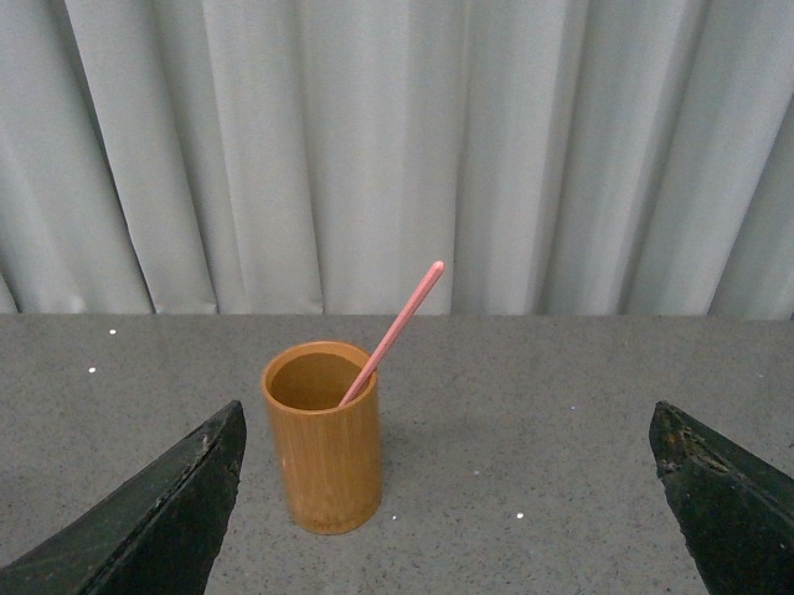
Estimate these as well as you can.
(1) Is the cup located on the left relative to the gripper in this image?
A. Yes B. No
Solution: A
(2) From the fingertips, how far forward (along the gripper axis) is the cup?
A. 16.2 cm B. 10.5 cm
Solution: A
